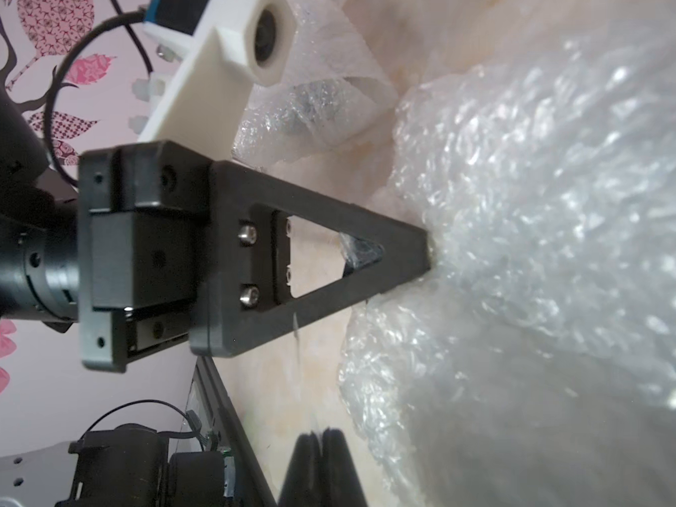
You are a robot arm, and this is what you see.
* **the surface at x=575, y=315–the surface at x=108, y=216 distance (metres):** 0.12
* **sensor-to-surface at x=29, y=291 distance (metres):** 0.14
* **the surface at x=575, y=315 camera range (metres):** 0.07
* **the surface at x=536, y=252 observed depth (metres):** 0.08
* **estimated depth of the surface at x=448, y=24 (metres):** 0.24
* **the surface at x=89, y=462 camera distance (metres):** 0.29
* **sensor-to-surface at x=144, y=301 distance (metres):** 0.10
